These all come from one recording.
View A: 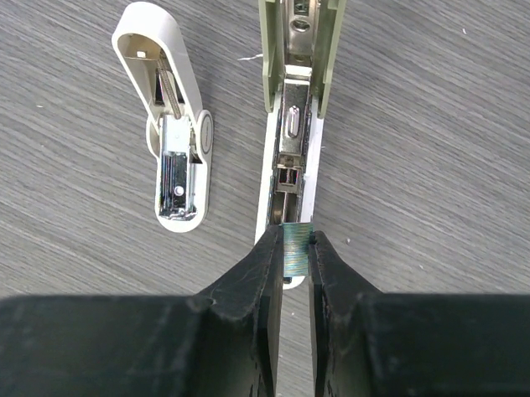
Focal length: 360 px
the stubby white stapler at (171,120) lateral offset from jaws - 6.3 centimetres left
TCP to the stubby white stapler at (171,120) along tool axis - 6.2 centimetres
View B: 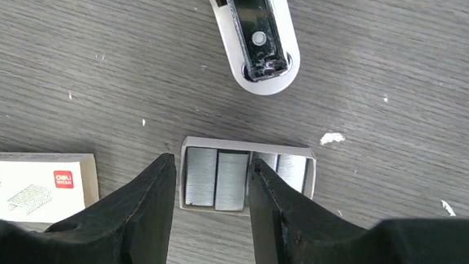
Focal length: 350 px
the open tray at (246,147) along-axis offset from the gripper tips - 0.7 centimetres
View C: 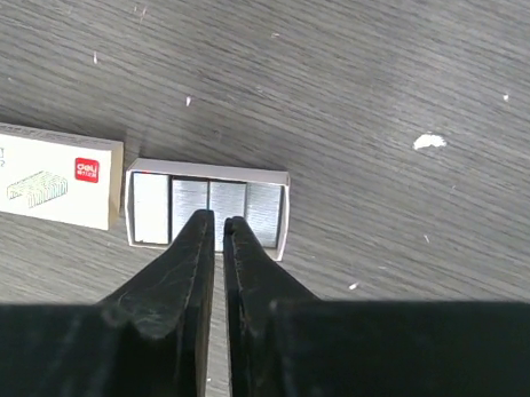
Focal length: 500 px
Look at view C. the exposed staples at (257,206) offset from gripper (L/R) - 1.3 centimetres right
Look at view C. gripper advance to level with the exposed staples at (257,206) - 1.7 centimetres
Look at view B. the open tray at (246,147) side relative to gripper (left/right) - right
